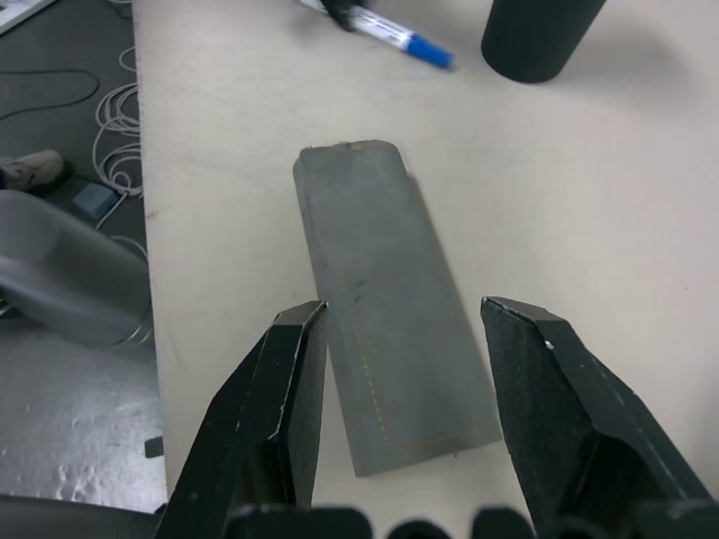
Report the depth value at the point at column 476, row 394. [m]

0.071

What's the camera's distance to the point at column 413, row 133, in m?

0.107

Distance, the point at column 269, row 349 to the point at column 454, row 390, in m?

0.030

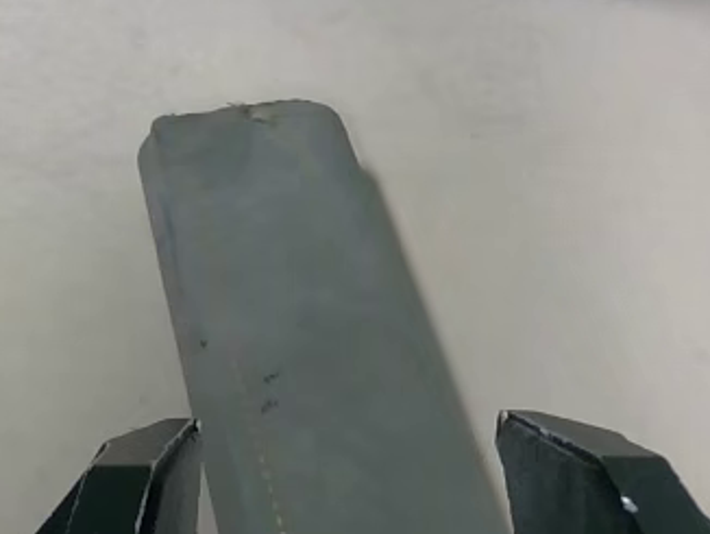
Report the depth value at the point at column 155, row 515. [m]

0.062

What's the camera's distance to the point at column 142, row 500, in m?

0.063

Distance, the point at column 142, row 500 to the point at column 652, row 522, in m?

0.038

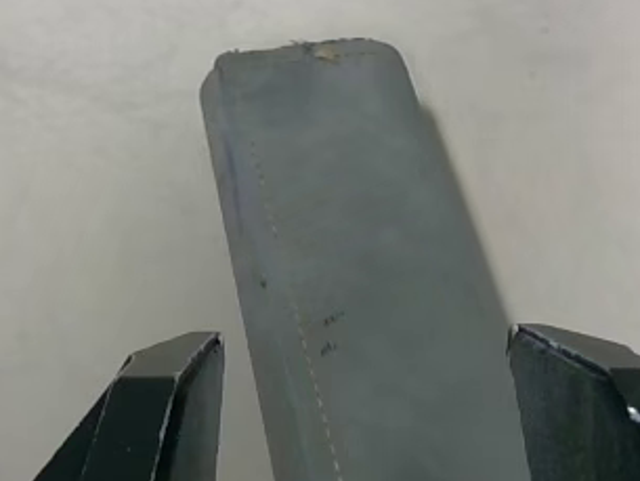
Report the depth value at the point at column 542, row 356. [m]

0.076

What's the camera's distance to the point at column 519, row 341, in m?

0.084

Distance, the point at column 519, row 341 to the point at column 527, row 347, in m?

0.005

